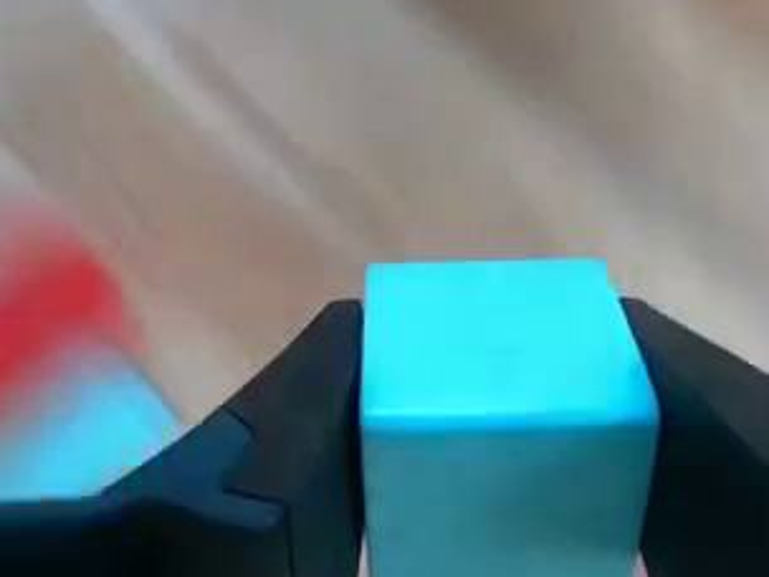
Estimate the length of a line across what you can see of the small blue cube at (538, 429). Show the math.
Real span ≈ 3.0 cm
Opposite edges: (363, 434), (659, 426)
Span in the image = √((659 - 363)² + (434 - 426)²) = 296 px
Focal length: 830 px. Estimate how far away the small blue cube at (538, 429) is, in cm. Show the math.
Depth = focal length × real span / span in the image = 830 × 3.0 / 296 = 8.4 cm
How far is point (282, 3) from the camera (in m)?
0.198
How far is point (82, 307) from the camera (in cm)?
20.2
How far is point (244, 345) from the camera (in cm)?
20.2
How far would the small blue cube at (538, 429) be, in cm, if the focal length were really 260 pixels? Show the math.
Depth = focal length × real span / span in the image = 260 × 3.0 / 296 = 2.6 cm
